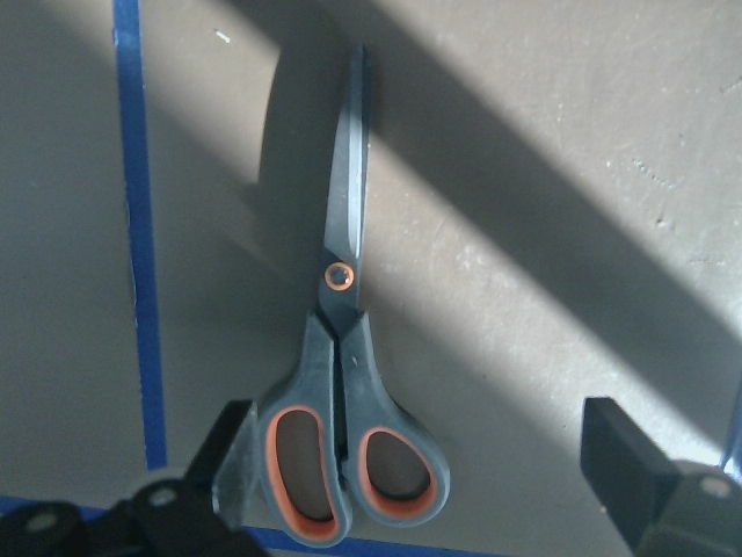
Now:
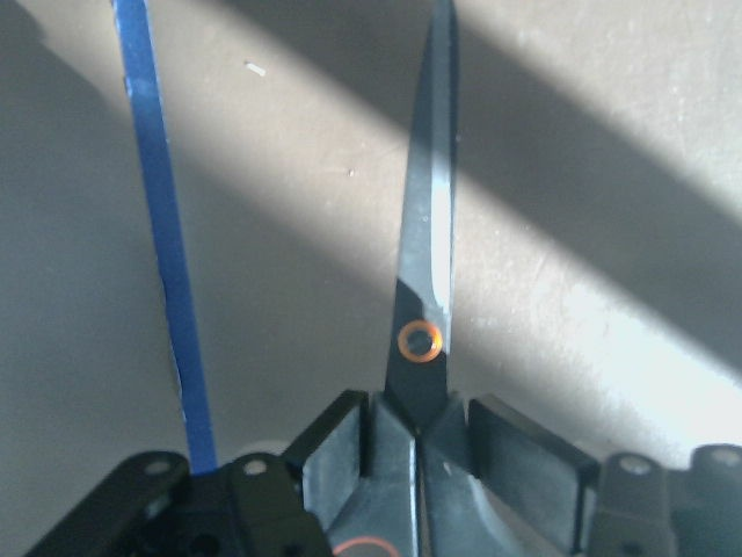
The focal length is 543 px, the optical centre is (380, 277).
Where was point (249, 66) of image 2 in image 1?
[218, 33]
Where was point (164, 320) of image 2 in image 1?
[126, 239]
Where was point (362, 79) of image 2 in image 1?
[309, 56]
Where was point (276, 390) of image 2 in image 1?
[216, 308]
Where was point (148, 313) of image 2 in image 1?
[114, 232]
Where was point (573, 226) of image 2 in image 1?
[468, 197]
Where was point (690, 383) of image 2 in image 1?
[550, 335]
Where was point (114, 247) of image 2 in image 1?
[90, 172]
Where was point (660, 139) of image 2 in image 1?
[542, 134]
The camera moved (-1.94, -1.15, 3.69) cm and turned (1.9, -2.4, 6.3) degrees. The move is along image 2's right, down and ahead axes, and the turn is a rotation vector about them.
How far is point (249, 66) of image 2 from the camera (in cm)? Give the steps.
In image 1: (218, 33)
Lens distortion: small
Corrected for the turn = (218, 33) rotated by (-1.9, 2.4, -6.3) degrees = (220, 75)
Parallax in x = 220 − 249 = -29 px
Pixels from centre = 220 − 380 = -160 px
Depth = (focal length × move right − pixels from centre × move ahead) ÷ parallax = (543 × (-1.94) − (-160) × 3.69) ÷ (-29) = (-1053.42 − (-590.4)) ÷ (-29) = -463.02 ÷ (-29) = 16.0 cm
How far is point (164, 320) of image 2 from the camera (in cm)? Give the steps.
In image 1: (126, 239)
Lens distortion: small
Corrected for the turn = (126, 239) rotated by (-1.9, 2.4, -6.3) degrees = (152, 284)
Parallax in y = 284 − 320 = -36 px
Pixels from centre = 284 − 277 = 7 px
Depth = (focal length × move down − pixels from centre × move ahead) ÷ parallax = (543 × (-1.15) − 7 × 3.69) ÷ (-36) = (-624.45 − 25.83) ÷ (-36) = -650.28 ÷ (-36) = 18.1 cm
